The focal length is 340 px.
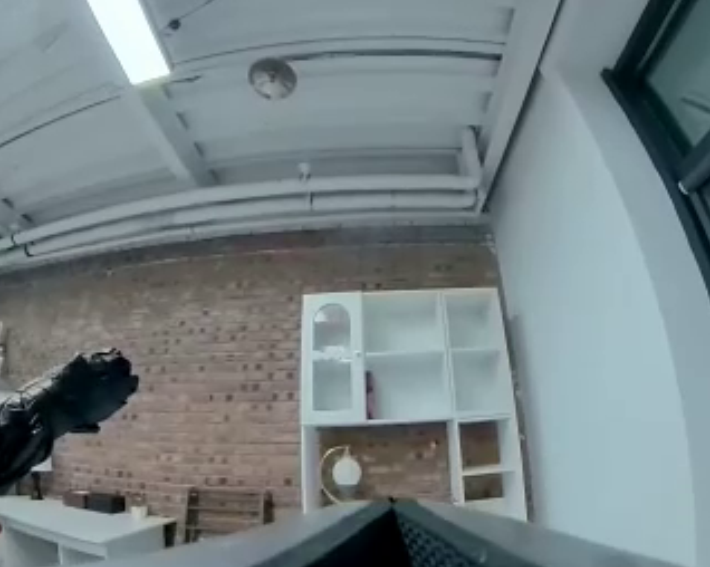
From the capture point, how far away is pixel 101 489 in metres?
1.672

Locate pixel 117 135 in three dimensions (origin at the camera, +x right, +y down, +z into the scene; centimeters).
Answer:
(-156.5, -100.7, 198.4)

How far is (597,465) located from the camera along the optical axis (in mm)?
938

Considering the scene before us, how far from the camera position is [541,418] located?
1.440 m

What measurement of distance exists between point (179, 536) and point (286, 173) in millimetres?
2346

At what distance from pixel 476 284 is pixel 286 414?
1.407 metres

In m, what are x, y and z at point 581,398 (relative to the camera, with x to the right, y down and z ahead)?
(0.896, 0.438, 1.105)

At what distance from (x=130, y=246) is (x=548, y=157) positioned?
2826mm

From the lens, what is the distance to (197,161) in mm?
2203

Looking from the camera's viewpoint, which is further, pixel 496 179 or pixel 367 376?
pixel 496 179

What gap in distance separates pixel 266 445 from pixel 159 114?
6.403 feet

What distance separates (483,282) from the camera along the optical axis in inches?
81.82

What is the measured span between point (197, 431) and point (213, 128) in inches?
72.69

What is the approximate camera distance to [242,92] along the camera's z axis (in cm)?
182.9

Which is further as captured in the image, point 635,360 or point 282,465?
point 282,465

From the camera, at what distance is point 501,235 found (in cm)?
209.8

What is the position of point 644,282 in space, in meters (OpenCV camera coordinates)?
(0.848, -0.031, 0.796)

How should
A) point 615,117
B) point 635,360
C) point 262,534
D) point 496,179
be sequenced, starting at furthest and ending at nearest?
point 496,179, point 615,117, point 635,360, point 262,534

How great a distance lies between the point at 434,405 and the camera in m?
1.688

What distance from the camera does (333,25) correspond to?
4.923ft

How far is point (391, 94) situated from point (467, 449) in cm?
204.9

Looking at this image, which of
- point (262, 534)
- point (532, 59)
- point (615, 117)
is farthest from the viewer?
point (532, 59)
